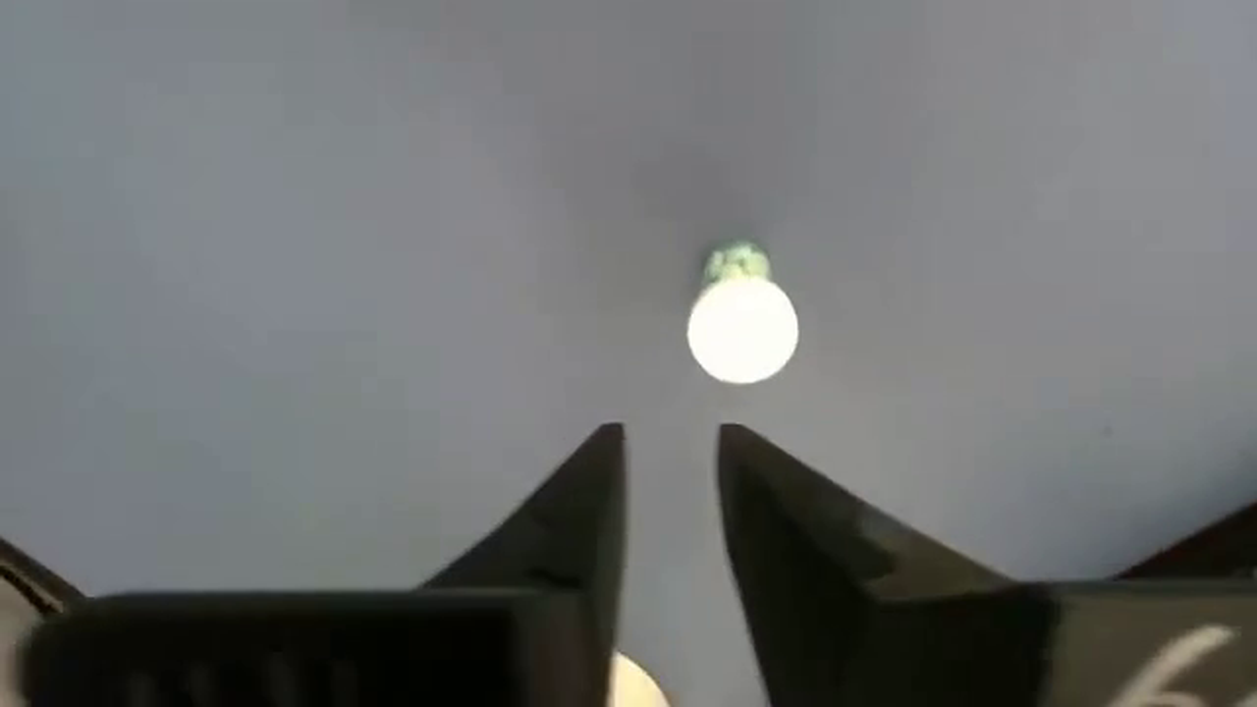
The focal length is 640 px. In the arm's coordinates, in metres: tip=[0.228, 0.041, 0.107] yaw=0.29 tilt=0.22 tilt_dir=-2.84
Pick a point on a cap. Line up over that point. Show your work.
Cap: pixel (743, 328)
Going straight down, the gripper lands at: (713, 352)
Error right in the picture: about 0.007 m
Error up in the picture: about 0.006 m
Picture right, in the arm's axes = (cos(yaw), sin(yaw)) = (cos(0.29), sin(0.29)) = (0.958, 0.286)
Picture up, in the arm's axes = (-sin(yaw), cos(yaw)) = (-0.286, 0.958)
Move = error right * picture right + error up * picture up = 0.007 * (0.958, 0.286) + 0.006 * (-0.286, 0.958) = (0.005, 0.008) m
Goal = tip + move = (0.228, 0.041) + (0.005, 0.008) = (0.233, 0.049) m
Distance to move = sqrt(0.005^2 + 0.008^2) = 0.009 m
Lined up already (within 0.02 m)? 0.009 < 0.02, so yes
